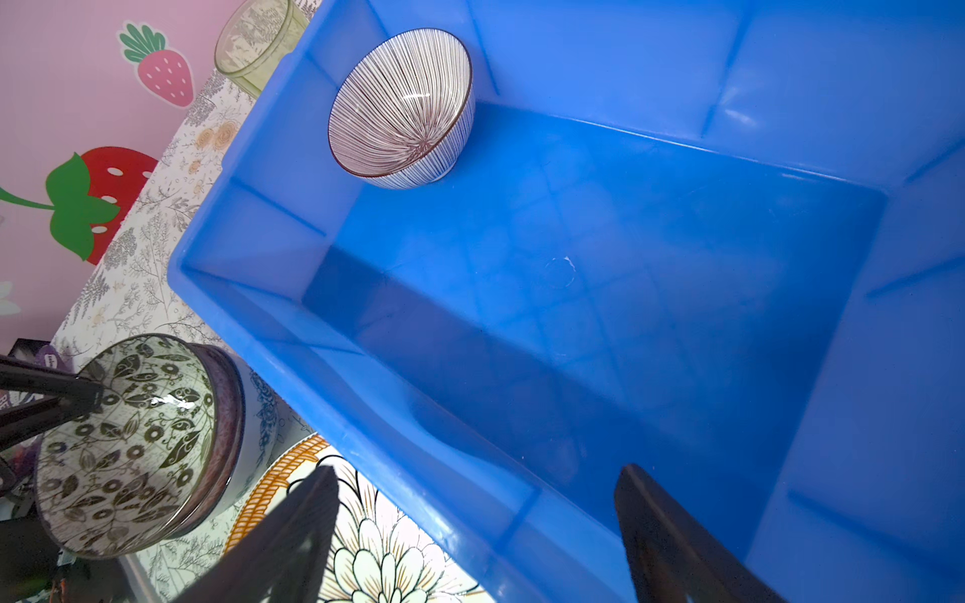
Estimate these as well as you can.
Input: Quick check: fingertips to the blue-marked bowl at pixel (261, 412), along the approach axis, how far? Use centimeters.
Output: about 11.2cm
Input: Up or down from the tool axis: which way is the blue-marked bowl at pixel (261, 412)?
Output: down
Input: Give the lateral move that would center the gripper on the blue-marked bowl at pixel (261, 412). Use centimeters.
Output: 14.5cm to the left
